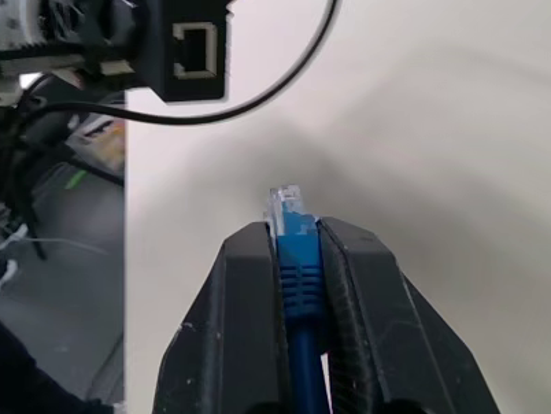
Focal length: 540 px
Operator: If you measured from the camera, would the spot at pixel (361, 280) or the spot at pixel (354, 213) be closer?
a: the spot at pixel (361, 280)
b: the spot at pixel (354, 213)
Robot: a
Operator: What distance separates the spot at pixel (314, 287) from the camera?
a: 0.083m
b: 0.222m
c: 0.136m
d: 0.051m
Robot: a
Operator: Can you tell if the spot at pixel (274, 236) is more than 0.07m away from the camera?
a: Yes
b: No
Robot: a
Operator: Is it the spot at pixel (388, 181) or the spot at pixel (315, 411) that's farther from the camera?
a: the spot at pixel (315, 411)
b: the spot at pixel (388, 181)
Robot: b
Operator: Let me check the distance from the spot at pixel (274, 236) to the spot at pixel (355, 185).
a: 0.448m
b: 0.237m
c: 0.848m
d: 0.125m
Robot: b
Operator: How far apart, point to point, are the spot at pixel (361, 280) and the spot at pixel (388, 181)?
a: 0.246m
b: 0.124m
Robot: a
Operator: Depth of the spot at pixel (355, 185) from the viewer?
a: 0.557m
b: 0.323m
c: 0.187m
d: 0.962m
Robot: b
